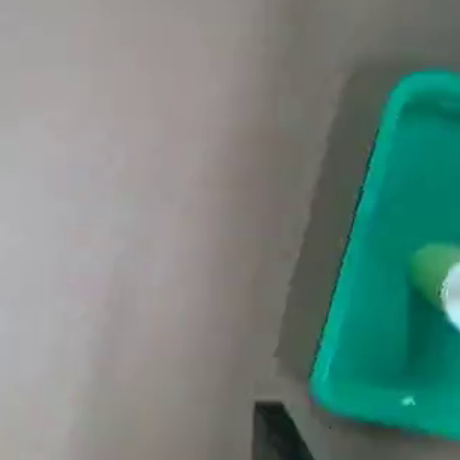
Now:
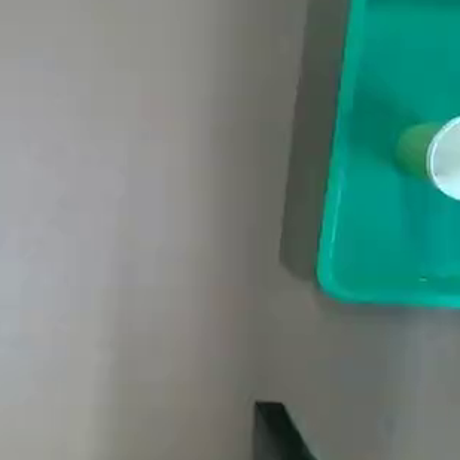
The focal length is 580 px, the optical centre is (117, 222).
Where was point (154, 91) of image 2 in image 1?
[170, 170]
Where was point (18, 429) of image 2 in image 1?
out of view
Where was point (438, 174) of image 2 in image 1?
[452, 307]
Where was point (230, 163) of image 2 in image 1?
[237, 253]
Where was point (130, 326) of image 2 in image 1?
[110, 404]
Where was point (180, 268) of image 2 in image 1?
[171, 353]
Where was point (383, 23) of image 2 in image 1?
[413, 136]
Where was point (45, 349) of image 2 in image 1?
[19, 414]
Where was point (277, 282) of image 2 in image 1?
[269, 382]
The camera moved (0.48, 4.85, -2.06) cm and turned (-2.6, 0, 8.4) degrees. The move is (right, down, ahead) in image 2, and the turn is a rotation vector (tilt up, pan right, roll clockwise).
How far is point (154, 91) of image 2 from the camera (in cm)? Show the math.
Same point in image 1: (170, 170)
Lens distortion: small
Corrected for the turn = (170, 170) rotated by (2.6, 0, -8.4) degrees = (160, 136)
Disparity in y = 136 - 91 = 45 px
Pixels from centre = 136 - 222 = -86 px
Depth = (focal length * move down - pixels from centre * move ahead) / disparity = (580 * 4.85 - (-86) * (-2.06)) / 45 = (2813 - 177.16) / 45 = 2635.84 / 45 = 58.6 cm
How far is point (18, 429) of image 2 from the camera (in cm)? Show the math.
Same point in image 1: out of view, so can't triangulate
Depth: about 65.4 cm
